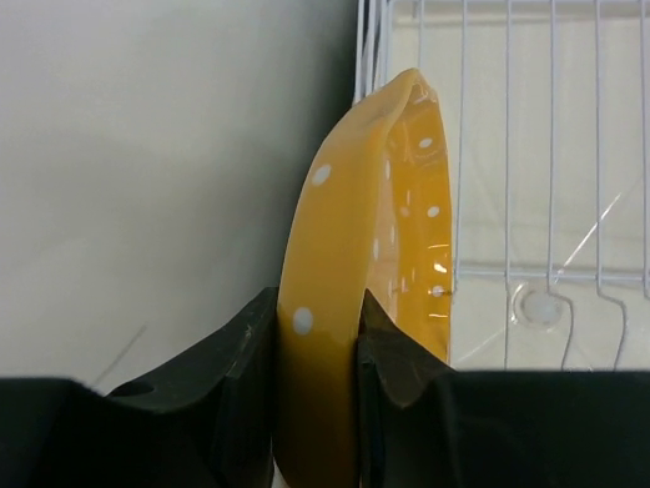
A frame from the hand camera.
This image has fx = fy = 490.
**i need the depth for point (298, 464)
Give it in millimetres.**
Looks like 108 mm.

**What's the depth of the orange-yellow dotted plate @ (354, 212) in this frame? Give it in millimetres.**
Depth: 113 mm.

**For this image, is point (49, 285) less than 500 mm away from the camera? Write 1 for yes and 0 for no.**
1

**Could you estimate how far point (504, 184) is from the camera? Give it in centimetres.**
Somewhere near 38.1 cm.

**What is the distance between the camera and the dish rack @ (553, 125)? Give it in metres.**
About 0.370 m.

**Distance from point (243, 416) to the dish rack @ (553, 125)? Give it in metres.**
It's about 0.362 m.

